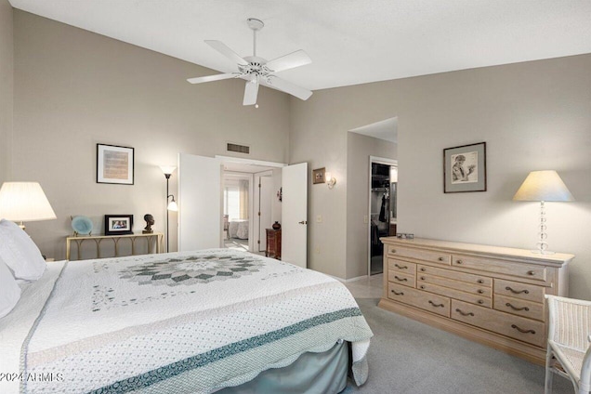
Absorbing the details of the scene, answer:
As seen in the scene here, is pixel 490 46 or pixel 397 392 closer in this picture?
pixel 397 392

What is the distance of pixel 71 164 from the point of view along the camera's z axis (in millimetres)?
3524

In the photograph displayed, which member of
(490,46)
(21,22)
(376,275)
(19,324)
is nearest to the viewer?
(19,324)

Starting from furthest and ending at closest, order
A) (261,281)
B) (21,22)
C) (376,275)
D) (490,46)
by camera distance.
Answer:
1. (376,275)
2. (21,22)
3. (490,46)
4. (261,281)

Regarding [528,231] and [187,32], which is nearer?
[528,231]

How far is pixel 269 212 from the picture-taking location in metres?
7.30

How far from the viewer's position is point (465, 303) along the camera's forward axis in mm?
2743

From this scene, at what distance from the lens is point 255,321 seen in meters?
1.47

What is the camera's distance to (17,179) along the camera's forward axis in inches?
127

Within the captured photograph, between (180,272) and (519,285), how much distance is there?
278cm

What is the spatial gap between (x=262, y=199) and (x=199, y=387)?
19.9 feet

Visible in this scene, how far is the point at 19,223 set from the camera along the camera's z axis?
3.15m

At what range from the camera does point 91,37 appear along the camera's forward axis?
12.0 feet

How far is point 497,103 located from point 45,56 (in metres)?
5.21

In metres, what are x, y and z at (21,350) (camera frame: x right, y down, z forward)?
(-0.98, 0.55, 1.00)

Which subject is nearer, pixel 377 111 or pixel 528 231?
pixel 528 231

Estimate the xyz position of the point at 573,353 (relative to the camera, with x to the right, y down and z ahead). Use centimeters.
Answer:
(156, 87, 157)

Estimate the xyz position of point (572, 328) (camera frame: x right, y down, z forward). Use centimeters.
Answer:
(161, 76, 163)

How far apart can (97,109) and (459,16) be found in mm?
4212

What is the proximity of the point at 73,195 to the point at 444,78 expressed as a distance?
4.81 meters

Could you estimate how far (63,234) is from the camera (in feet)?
11.4

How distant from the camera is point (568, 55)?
8.21 ft

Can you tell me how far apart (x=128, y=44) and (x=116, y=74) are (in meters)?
0.48
